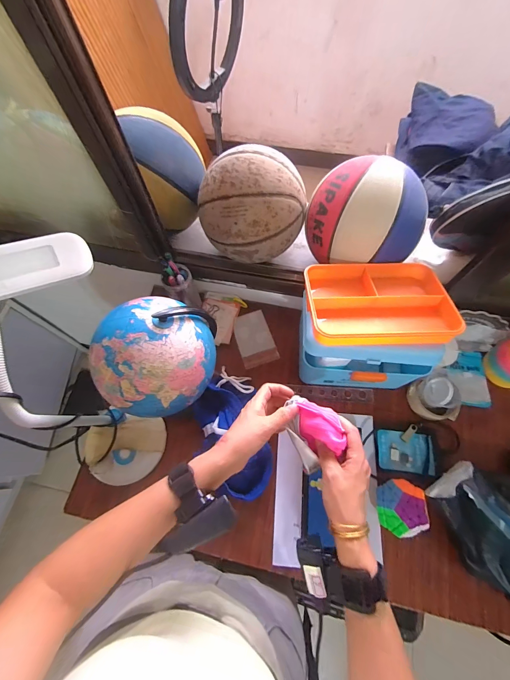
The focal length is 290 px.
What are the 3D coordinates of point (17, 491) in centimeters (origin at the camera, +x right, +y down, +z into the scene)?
(-92.5, 58.9, 115.1)

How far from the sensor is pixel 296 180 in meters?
0.530

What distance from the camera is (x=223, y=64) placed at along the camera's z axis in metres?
0.686

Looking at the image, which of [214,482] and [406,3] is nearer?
[214,482]

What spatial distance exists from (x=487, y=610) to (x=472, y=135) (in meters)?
1.148

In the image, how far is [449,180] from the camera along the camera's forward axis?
32.43 inches

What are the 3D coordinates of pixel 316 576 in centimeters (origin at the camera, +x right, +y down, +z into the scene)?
(6.9, 26.3, 32.9)

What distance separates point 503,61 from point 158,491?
1998 mm

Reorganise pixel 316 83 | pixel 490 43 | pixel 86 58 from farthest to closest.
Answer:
pixel 316 83 > pixel 490 43 > pixel 86 58

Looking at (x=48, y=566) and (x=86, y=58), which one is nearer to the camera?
(x=48, y=566)

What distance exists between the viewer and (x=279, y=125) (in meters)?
1.760

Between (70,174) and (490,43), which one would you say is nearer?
(70,174)

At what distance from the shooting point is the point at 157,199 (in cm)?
53.3

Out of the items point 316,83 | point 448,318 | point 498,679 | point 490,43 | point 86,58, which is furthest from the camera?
point 316,83

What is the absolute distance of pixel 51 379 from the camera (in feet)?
4.816

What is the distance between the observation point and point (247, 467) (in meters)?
0.523

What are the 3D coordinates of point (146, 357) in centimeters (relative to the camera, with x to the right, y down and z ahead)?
(-13.4, 2.2, 36.5)

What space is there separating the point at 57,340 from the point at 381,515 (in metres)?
1.504

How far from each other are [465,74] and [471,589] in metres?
1.943

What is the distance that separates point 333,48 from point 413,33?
1.134ft

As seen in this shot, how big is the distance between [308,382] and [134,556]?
1.295ft

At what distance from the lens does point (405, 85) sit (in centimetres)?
149.3

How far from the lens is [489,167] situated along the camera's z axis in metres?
0.805
